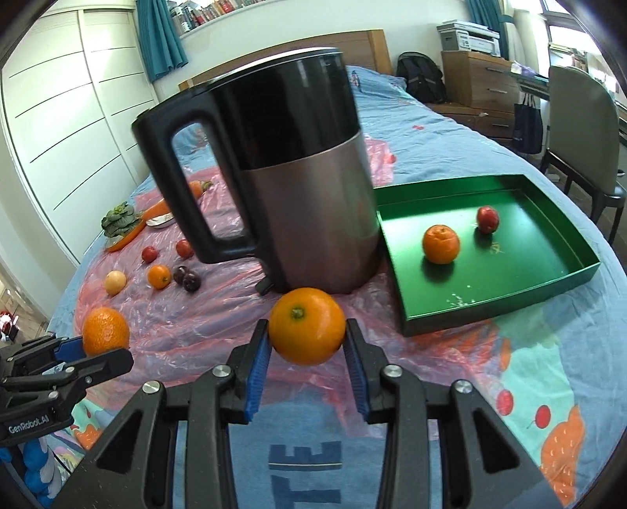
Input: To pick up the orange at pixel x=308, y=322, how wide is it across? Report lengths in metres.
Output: 0.035
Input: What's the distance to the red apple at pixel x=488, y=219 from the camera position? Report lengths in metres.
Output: 0.234
